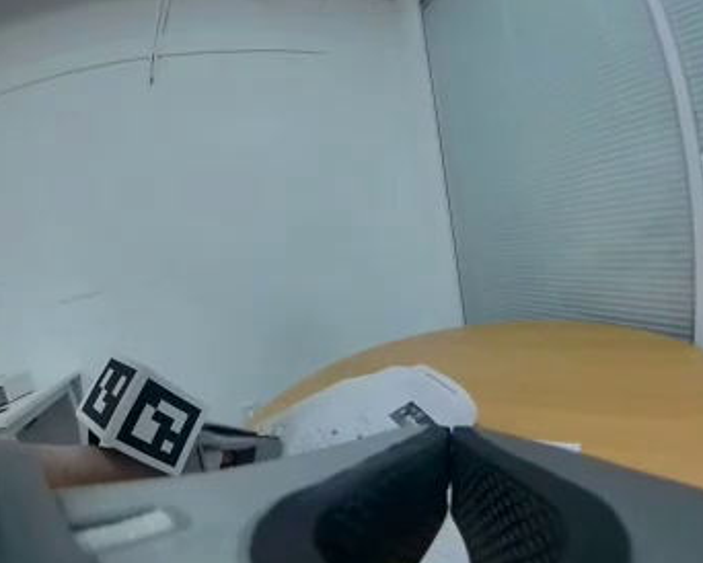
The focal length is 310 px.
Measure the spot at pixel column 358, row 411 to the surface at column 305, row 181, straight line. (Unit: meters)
1.32
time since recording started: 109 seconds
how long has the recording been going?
it's been going for 109 seconds.
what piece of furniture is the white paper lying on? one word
table
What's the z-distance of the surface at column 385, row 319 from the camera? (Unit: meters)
1.59
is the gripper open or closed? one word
closed
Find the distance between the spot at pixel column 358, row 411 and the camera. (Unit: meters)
0.41
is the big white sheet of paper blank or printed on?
printed on
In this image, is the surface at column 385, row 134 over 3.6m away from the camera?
No.
